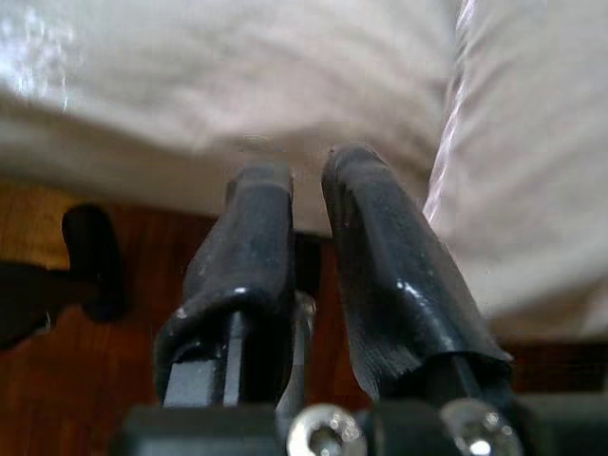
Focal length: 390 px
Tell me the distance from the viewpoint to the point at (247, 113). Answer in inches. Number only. 9
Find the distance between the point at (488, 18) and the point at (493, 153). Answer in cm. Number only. 7
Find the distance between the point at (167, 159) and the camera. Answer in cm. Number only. 25
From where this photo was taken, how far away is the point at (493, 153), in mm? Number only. 188
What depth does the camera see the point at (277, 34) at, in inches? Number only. 9
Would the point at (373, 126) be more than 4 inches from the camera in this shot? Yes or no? Yes
